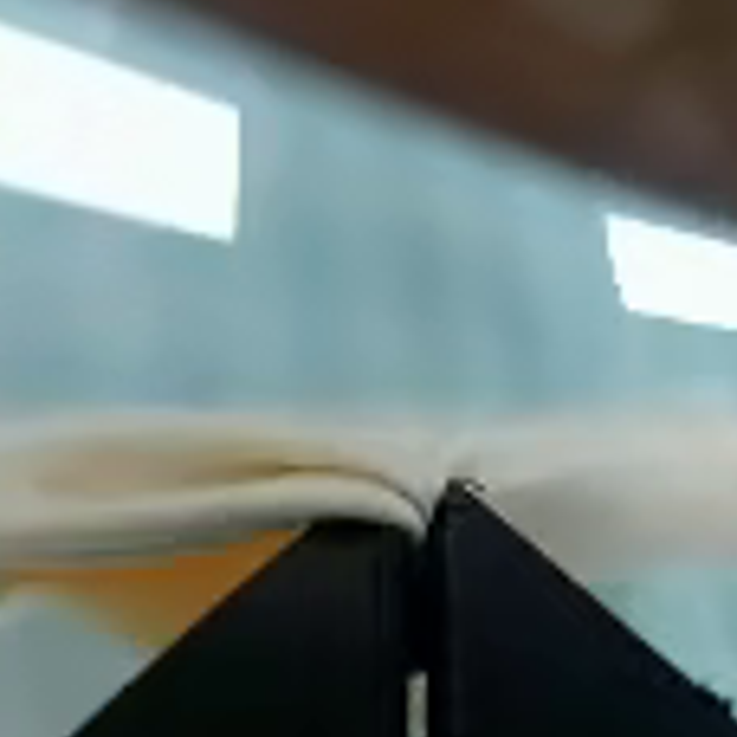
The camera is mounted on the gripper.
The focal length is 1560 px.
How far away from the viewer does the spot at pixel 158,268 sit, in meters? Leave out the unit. 0.596
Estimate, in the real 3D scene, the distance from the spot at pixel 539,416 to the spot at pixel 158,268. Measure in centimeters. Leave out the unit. 22.6
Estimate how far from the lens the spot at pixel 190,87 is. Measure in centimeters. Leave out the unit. 64.4
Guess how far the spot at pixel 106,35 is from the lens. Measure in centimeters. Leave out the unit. 61.4
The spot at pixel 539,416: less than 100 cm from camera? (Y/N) Y
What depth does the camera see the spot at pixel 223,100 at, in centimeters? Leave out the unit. 65.6
